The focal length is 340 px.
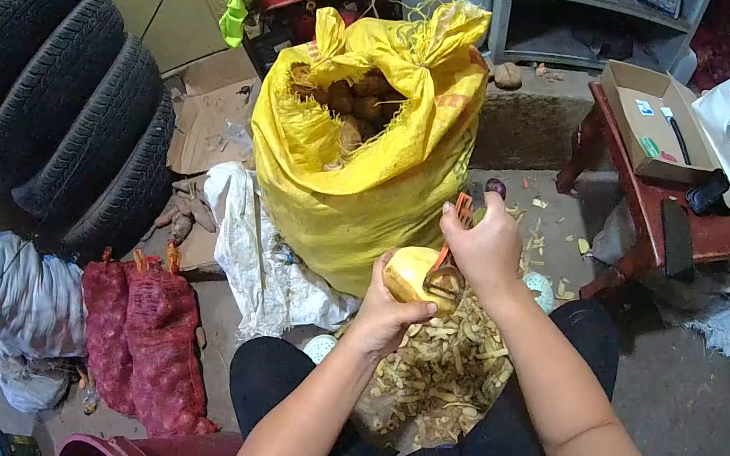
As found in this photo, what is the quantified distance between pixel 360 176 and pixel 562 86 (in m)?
0.620

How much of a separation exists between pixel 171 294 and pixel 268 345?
1.888 feet

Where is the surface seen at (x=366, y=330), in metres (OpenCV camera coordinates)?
(0.001, 0.107, 0.341)

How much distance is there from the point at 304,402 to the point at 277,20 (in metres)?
0.818

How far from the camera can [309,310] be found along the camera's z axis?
31.54 inches

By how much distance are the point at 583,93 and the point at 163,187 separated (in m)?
1.294

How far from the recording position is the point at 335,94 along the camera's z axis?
721 mm

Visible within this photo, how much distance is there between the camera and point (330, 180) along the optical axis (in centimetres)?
53.0

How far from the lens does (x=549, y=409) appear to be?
26.7 centimetres

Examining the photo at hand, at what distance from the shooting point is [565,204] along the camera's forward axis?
91.1 cm

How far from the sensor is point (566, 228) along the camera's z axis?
0.884 metres

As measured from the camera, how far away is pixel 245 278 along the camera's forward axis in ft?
2.348

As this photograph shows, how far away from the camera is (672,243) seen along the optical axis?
0.410 m

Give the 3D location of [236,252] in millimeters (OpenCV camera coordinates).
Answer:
(-287, 50, 708)

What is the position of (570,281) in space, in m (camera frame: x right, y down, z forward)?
(0.582, 0.145, 0.817)

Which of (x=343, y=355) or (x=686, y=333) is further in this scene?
(x=686, y=333)

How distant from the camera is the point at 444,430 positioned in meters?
0.711

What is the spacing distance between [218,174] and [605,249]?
3.519 feet

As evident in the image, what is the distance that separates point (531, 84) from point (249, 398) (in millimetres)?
892

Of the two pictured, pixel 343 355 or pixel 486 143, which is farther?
pixel 486 143
